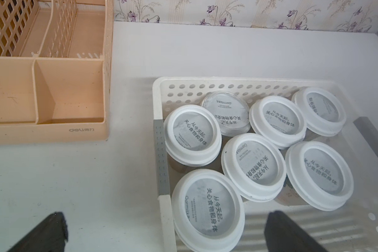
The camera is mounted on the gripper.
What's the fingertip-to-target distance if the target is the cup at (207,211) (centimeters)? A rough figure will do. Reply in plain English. The straight-line distance between the gripper tips and the cup at (207,211) is 13 cm.
